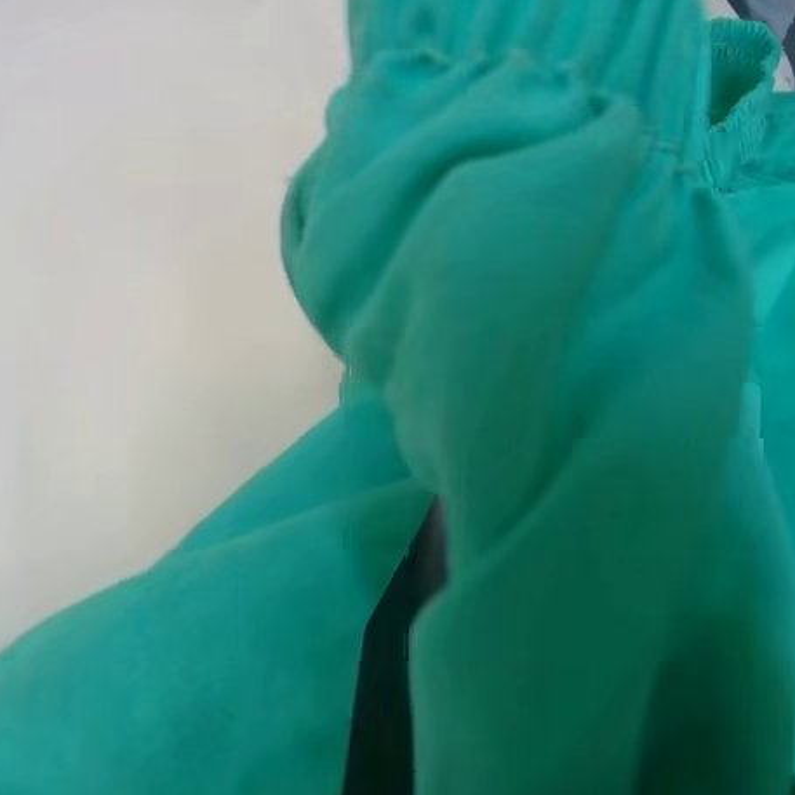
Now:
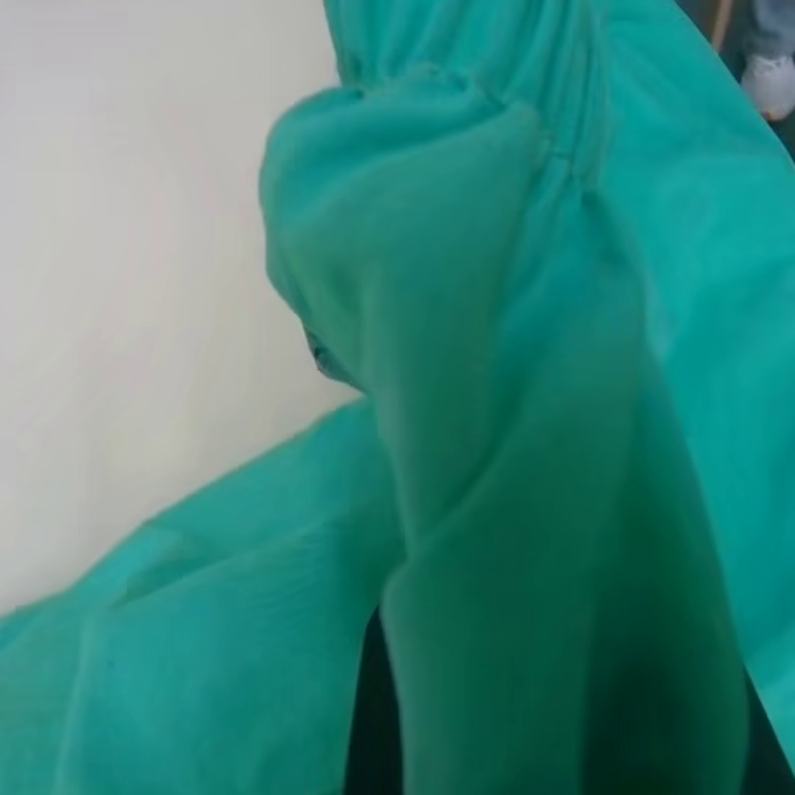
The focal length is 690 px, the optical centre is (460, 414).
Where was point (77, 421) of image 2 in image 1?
[93, 580]
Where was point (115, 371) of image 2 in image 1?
[135, 508]
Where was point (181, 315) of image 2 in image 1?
[210, 428]
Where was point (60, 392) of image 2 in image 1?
[66, 541]
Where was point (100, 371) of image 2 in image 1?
[114, 510]
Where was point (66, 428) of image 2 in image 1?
[81, 591]
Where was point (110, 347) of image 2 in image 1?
[124, 476]
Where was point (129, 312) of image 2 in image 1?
[142, 428]
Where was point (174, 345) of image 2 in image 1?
[207, 468]
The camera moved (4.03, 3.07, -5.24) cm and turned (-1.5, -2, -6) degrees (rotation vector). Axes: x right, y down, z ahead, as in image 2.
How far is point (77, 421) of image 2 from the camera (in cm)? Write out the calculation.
Same point in image 1: (93, 580)
Lens distortion: small
Corrected for the turn = (93, 580) rotated by (1.5, 2, 6) degrees = (111, 521)
Shift in y = 521 - 421 = 100 px
Pixels from centre = 521 - 414 = 107 px
Depth = (focal length · move down - pixels from centre · move ahead) / shift = (690 · 3.07 - 107 · (-5.24)) / 100 = (2118.3 - (-560.68)) / 100 = 2678.98 / 100 = 26.8 cm
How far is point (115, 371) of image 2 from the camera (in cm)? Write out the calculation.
Same point in image 1: (135, 508)
Lens distortion: small
Corrected for the turn = (135, 508) rotated by (1.5, 2, 6) degrees = (158, 456)
Shift in y = 456 - 371 = 85 px
Pixels from centre = 456 - 414 = 42 px
Depth = (focal length · move down - pixels from centre · move ahead) / shift = (690 · 3.07 - 42 · (-5.24)) / 85 = (2118.3 - (-220.08)) / 85 = 2338.38 / 85 = 27.5 cm
